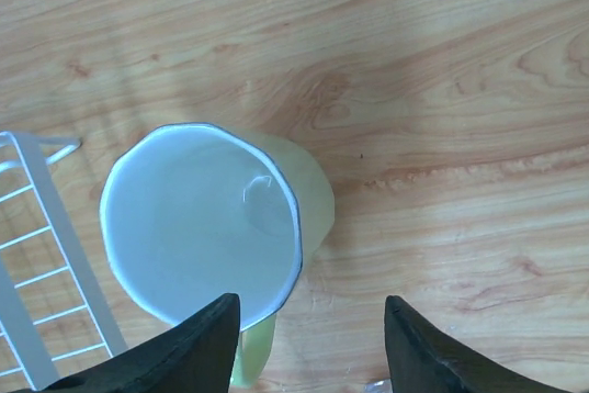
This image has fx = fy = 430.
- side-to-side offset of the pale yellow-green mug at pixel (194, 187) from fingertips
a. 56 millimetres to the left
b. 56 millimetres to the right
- a
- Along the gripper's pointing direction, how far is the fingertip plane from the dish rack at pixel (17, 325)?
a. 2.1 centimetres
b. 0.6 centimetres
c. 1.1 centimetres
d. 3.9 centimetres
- a
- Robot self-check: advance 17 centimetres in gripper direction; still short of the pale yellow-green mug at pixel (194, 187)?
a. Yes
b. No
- b
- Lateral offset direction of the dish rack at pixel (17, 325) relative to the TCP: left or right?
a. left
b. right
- a
